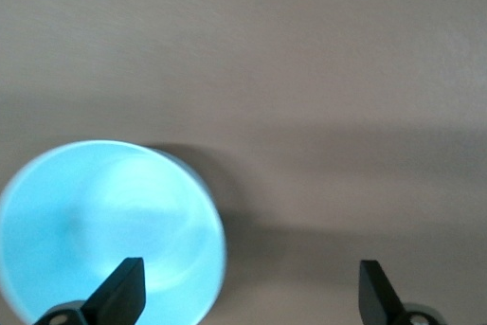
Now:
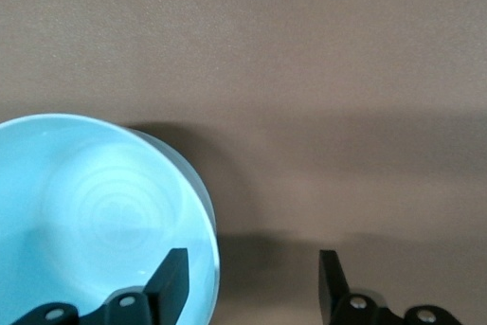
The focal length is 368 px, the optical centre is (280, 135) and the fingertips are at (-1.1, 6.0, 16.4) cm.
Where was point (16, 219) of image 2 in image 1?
[53, 215]
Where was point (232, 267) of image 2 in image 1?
[239, 251]
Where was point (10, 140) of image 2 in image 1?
[58, 161]
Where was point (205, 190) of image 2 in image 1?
[216, 195]
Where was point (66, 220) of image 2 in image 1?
[95, 216]
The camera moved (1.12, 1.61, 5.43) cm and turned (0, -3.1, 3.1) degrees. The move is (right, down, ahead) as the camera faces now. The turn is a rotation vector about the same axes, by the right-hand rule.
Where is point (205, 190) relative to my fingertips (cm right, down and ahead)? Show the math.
Match in image 1: (216, 195)
Lens distortion: small
Corrected for the turn = (216, 195) rotated by (0, 3.1, -3.1) degrees = (240, 197)
Parallax in x = 240 - 205 = 35 px
Pixels from centre = 240 - 280 = -40 px
Depth = (focal length * move right - pixels from centre * move ahead) / parallax = (368 * 1.12 - (-40) * 5.43) / 35 = (412.16 - (-217.2)) / 35 = 629.36 / 35 = 18.0 cm
Right of the camera = (x - centre x) * depth / focal length = (205 - 280) * 18.0 / 368 = -3.7 cm
Down from the camera = (y - centre y) * depth / focal length = (190 - 135) * 18.0 / 368 = 2.7 cm
Offset = (right, down, depth) - fingertips = (-3.7, 2.7, 18.0) - (-1.1, 6.0, 16.4) = (-2.6, -3.3, 1.6) cm
Between the fingers? no
